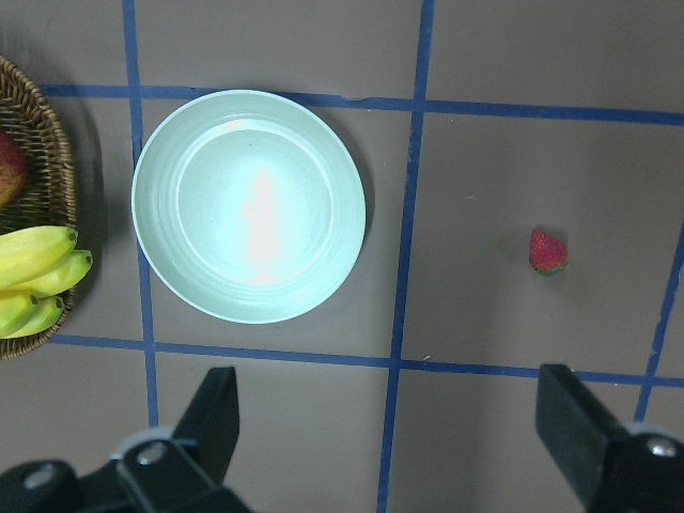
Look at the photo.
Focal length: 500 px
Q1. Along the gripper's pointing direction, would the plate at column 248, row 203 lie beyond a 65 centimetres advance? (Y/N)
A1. N

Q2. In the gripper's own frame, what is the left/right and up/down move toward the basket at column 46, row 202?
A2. Go 28.5 centimetres to the left and 2.6 centimetres up.

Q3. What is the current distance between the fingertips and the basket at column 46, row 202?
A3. It measures 40.3 centimetres.

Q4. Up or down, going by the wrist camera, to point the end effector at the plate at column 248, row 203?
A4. Up in the wrist-cam view.

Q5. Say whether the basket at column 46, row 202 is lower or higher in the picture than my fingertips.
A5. In the picture, the basket at column 46, row 202 appears higher than the fingertips.

